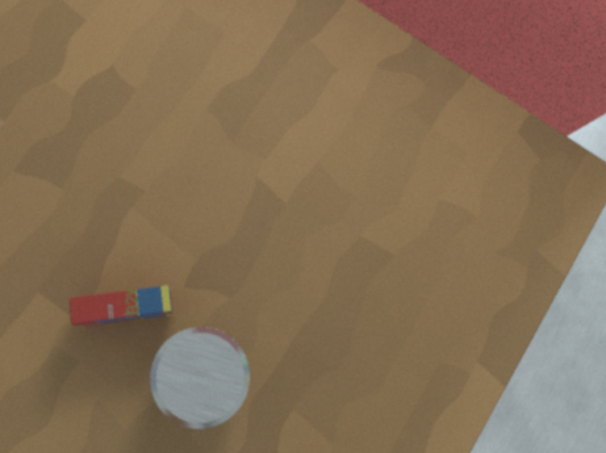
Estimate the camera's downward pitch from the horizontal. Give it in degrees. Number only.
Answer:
77
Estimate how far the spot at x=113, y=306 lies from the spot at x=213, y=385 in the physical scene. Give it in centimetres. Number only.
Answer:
11.4
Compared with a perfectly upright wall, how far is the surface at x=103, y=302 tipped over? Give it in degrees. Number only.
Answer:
90
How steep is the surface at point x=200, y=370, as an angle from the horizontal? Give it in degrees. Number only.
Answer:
0
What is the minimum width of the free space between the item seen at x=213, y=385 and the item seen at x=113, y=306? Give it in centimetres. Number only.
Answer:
1.9
